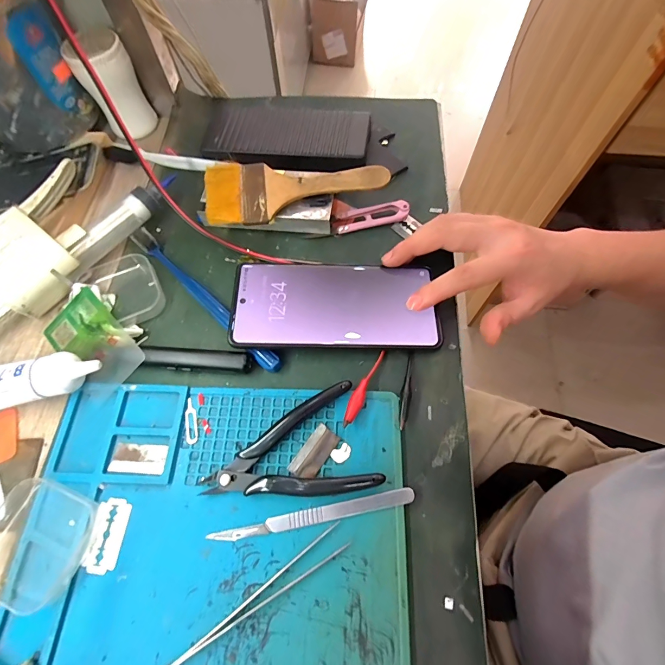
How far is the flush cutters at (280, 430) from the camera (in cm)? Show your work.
Edges: (203, 493), (351, 382)
Real span across the view ≈ 12.6 cm
Span in pixels = sqrt((351 - 203)^2 + (493 - 382)^2) = 185 px
Focal length ≈ 360 px
Distance from the camera = focal length * real span / span in pixels = 360 * 12.6 / 185 = 24.5 cm
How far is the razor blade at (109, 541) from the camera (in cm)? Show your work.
Edges: (118, 497), (95, 575)
Real span across the view ≈ 5.3 cm
Span in pixels = sqrt((118 - 95)^2 + (575 - 497)^2) = 81 px
Distance from the camera = focal length * real span / span in pixels = 360 * 5.3 / 81 = 23.6 cm
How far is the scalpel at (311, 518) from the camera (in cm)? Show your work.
Edges: (208, 539), (415, 494)
Real span across the view ≈ 13.8 cm
Span in pixels = sqrt((415 - 208)^2 + (539 - 494)^2) = 212 px
Distance from the camera = focal length * real span / span in pixels = 360 * 13.8 / 212 = 23.4 cm
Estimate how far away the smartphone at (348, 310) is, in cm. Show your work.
Edges: (233, 305), (434, 309)
Real span across the view ≈ 16.3 cm
Span in pixels = sqrt((434 - 233)^2 + (309 - 305)^2) = 201 px
Distance from the camera = focal length * real span / span in pixels = 360 * 16.3 / 201 = 29.2 cm
